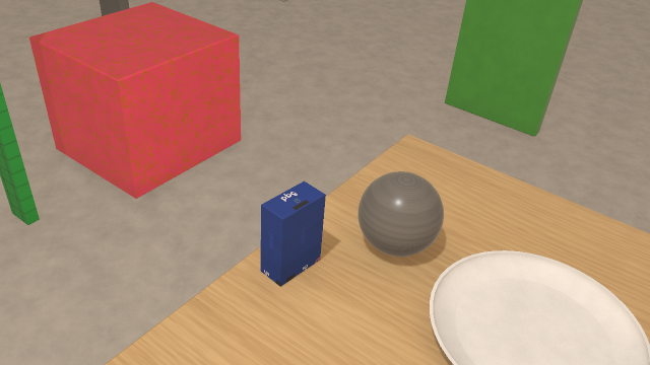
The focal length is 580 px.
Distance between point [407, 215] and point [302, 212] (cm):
7.8 centimetres
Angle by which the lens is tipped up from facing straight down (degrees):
54 degrees
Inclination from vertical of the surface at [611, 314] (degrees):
65 degrees
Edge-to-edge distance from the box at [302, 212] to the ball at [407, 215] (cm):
3.2 centimetres
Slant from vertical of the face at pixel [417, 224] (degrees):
25 degrees
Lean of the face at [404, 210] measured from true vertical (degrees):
42 degrees
